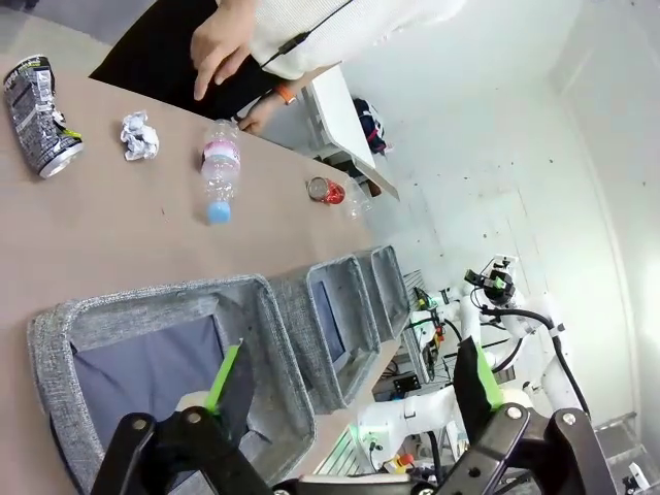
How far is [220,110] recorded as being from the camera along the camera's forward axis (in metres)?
0.75

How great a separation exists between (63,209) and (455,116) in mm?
3847

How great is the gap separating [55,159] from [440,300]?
2.48 metres

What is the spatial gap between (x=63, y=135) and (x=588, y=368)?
13.551 feet

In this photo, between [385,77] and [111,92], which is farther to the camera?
[385,77]

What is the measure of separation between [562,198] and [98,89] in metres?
3.82

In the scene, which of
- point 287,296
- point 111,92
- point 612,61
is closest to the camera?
point 111,92

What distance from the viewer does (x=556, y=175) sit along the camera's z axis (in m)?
3.22

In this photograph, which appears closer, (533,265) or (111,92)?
(111,92)

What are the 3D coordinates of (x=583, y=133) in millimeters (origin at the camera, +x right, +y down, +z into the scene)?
(2412, -1160, 2946)

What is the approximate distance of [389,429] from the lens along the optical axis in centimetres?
98.2

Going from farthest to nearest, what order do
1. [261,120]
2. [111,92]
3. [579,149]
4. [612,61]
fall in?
[579,149]
[612,61]
[261,120]
[111,92]

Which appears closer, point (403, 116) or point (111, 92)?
point (111, 92)

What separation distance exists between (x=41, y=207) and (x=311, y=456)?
0.51m

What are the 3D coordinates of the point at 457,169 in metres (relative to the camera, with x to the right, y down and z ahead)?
(1.228, -0.836, 3.566)

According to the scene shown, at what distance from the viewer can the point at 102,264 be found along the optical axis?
0.32 metres

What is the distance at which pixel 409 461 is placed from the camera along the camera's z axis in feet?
3.49

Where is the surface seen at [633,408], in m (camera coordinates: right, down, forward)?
(3.178, 1.664, 2.794)

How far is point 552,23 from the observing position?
6.795ft

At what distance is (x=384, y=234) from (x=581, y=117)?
2356 mm

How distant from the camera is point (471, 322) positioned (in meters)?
1.97

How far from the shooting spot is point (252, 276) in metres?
0.42

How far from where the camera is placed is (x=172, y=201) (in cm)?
44.3
